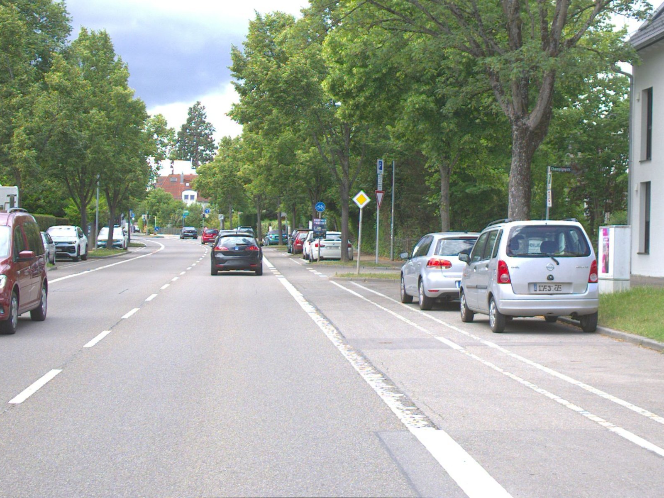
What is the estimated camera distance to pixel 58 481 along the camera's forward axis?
8.73m

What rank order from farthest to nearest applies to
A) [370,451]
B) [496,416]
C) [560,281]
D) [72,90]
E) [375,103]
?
[72,90] > [375,103] > [560,281] > [496,416] > [370,451]

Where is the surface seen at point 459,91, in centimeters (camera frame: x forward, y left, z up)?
(3629, -325, 399)

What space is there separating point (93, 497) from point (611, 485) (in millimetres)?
3123

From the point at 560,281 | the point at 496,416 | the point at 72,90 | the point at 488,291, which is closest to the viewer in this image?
the point at 496,416

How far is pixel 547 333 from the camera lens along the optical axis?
21125 millimetres

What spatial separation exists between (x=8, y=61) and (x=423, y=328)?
34.3m

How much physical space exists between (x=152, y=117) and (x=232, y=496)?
66.9 m

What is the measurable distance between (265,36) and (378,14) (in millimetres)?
23303

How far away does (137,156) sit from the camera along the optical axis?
72.0 metres

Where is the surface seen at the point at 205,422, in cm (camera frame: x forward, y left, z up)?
(1130, 101, -137)

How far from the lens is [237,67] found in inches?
2269

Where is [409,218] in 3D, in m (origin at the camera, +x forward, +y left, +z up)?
(69.98, -3.83, 1.52)

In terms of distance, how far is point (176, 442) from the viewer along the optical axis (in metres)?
10.3

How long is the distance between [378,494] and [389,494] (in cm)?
11

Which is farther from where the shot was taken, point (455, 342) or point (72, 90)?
point (72, 90)

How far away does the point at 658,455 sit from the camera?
983 cm

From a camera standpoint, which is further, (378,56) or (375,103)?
(375,103)

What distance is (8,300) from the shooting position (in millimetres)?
20170

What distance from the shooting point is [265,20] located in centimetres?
5845

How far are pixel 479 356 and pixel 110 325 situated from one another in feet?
23.8

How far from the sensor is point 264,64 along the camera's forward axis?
189 feet

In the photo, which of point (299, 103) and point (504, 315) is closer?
point (504, 315)
